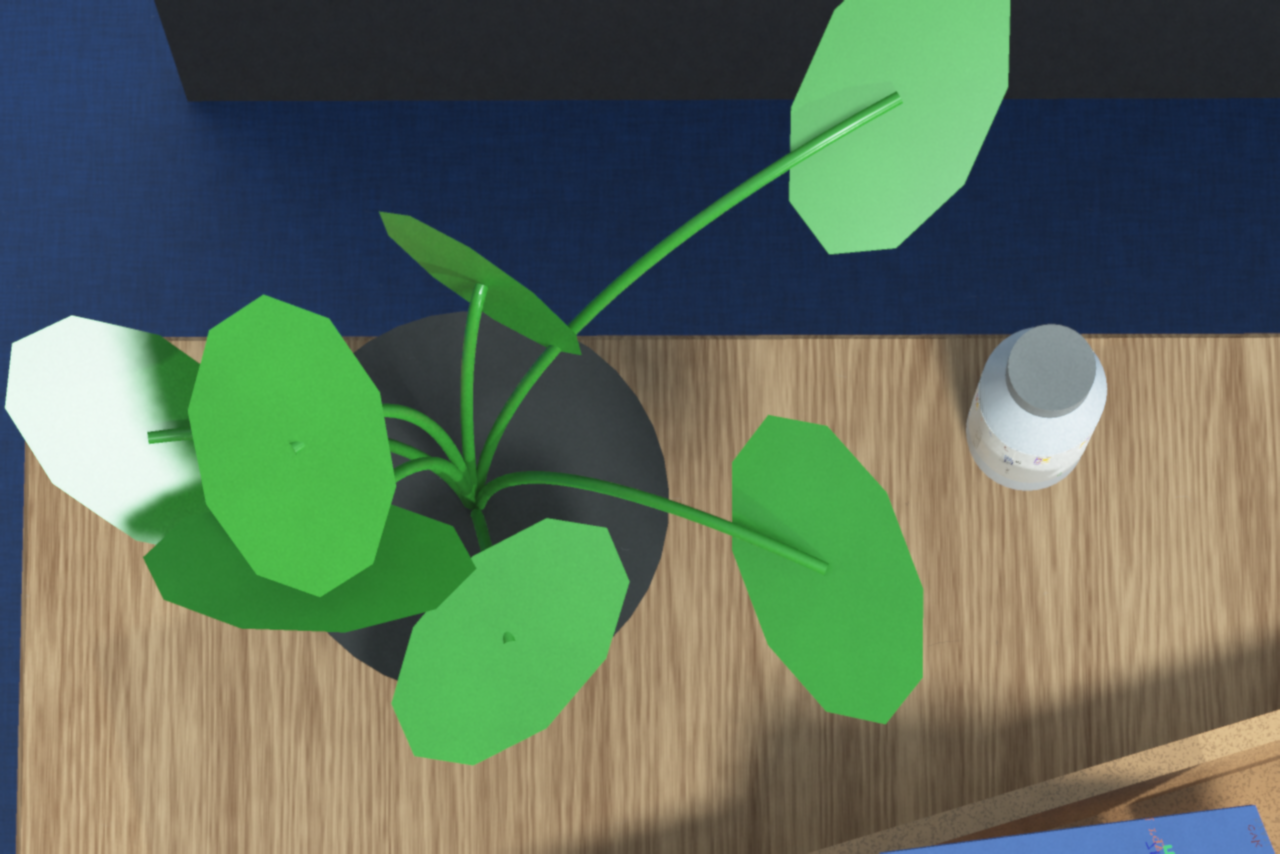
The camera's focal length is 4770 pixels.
distant one of point column 521, row 450, point column 797, row 317 ... point column 797, row 317
distance the bottle at column 1036, row 407 to point column 447, row 351 ... 0.20 metres
point column 447, row 351 z-depth ... 1.61 metres
